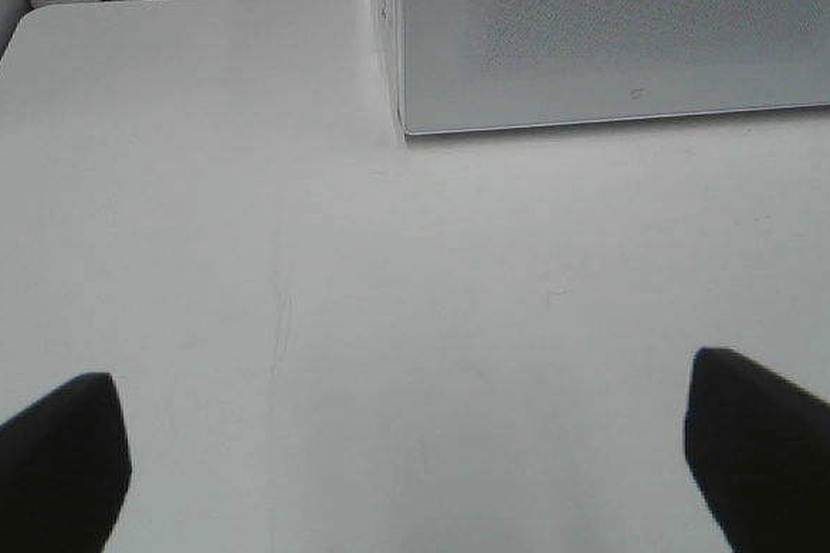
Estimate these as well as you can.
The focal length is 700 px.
**Question:** Would a 800 mm advance of the TCP along its approach vector fall short of the microwave at (518,29)?
**Answer:** No.

**Question:** How far must the end effector travel sideways and vertically to aim directly at the microwave at (518,29) in millimeters? No need to be exact.
**Answer:** 77 right, 38 up

